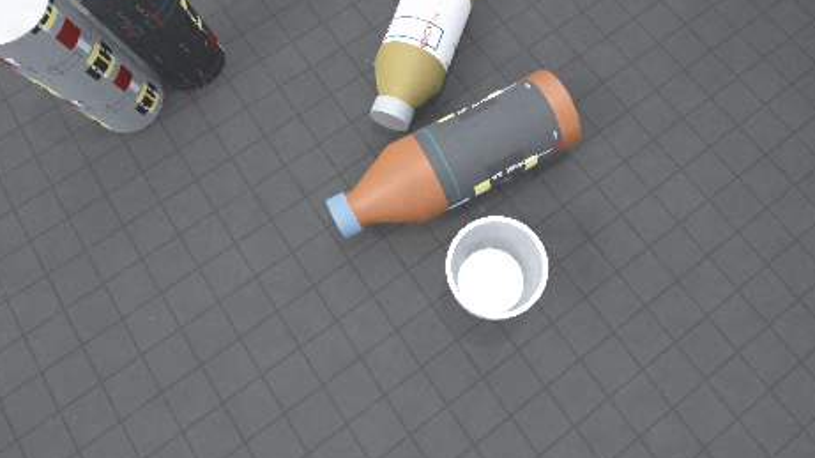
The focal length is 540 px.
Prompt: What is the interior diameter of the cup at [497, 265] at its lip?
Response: 55 millimeters

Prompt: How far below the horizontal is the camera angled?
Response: 76°

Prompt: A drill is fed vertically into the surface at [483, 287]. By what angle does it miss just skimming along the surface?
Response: 90°

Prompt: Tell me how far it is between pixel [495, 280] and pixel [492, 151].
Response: 95 millimeters

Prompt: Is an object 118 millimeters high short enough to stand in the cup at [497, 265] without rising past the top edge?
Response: No

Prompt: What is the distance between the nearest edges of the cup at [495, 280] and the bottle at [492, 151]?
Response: 26 millimeters

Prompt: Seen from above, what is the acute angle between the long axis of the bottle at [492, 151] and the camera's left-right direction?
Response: 27°

